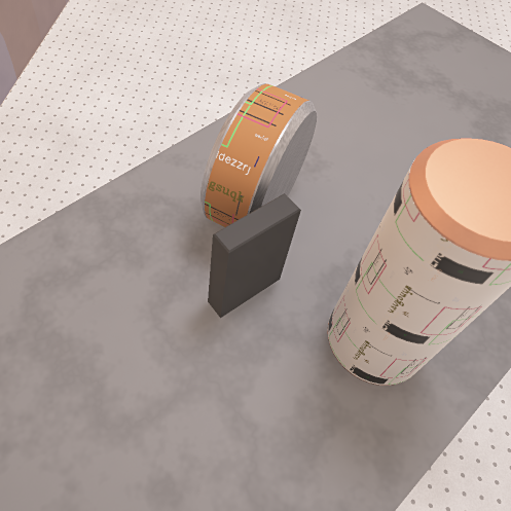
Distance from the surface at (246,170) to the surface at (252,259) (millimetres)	45
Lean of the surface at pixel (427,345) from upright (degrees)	0
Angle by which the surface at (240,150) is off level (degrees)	40
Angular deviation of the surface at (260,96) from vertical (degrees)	82
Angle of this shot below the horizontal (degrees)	58
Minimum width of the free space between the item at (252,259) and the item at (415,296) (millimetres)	35
